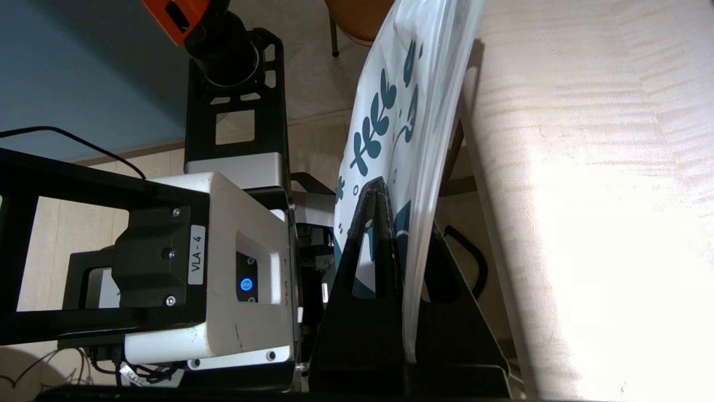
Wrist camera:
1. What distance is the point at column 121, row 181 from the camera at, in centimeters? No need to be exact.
21 centimeters
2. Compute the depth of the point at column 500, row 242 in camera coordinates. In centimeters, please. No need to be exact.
31 centimeters
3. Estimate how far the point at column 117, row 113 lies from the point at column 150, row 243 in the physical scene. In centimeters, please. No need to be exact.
108 centimeters
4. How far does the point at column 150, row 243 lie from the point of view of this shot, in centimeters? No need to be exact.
24 centimeters
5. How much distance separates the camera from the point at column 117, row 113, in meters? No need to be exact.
1.09 meters
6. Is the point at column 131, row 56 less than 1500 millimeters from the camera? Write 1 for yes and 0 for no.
1
